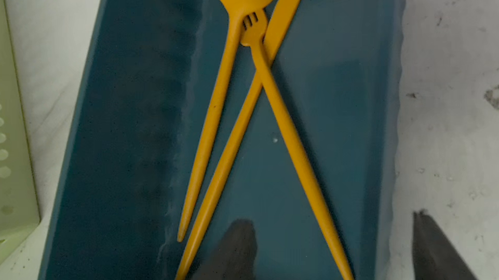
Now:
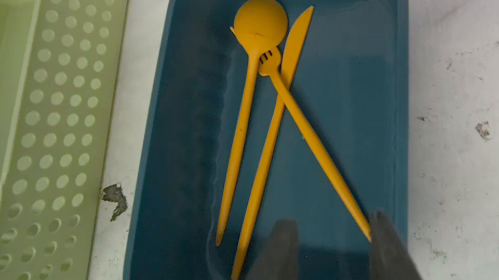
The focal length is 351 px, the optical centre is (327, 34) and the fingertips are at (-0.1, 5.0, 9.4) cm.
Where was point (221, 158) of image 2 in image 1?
[184, 155]
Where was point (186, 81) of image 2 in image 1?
[133, 62]
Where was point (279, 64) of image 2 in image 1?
[263, 33]
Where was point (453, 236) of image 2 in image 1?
[472, 250]
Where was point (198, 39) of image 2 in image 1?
[152, 10]
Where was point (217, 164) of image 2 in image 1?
[177, 163]
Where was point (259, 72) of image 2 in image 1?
[240, 40]
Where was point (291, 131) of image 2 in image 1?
[265, 120]
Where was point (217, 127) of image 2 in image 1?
[177, 121]
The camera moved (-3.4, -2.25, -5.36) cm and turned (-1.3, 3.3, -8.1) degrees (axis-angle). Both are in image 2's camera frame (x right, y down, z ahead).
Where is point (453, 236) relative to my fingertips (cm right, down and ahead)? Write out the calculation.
Same point in image 1: (472, 250)
Lens distortion: small
Corrected for the turn = (472, 250) rotated by (1.3, -3.3, 8.1) degrees = (417, 251)
Shift in x = 417 - 453 = -36 px
Pixels from centre = 417 - 327 = 90 px
Depth = (focal length * move right - pixels from centre * move ahead) / shift = (351 * (-3.4) - 90 * (-5.36)) / (-36) = (-1193.4 - (-482.4)) / (-36) = -711 / (-36) = 19.8 cm
Right of the camera: about 7.0 cm
Down from the camera: about 10.8 cm
Offset = (right, down, depth) - fingertips = (7.0, 10.8, 19.8) - (-0.1, 5.0, 9.4) = (7.1, 5.8, 10.4) cm
If I closed now, would that point be between the fingertips? no
